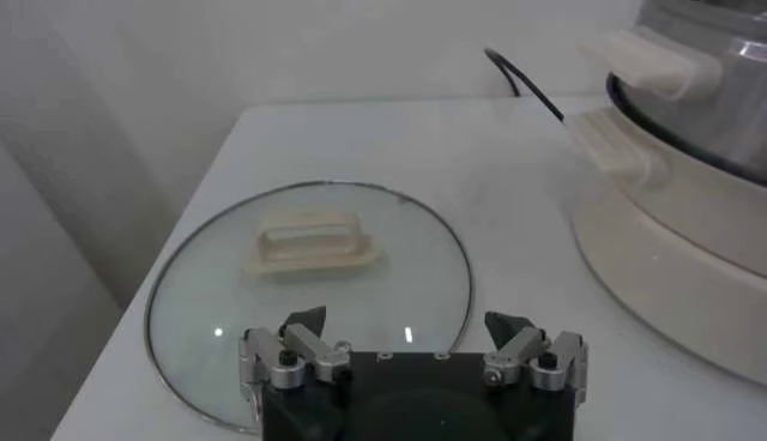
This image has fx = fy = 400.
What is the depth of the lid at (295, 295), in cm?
34.1
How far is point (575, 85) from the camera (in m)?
0.648
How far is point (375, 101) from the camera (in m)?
0.636
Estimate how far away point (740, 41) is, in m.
0.204
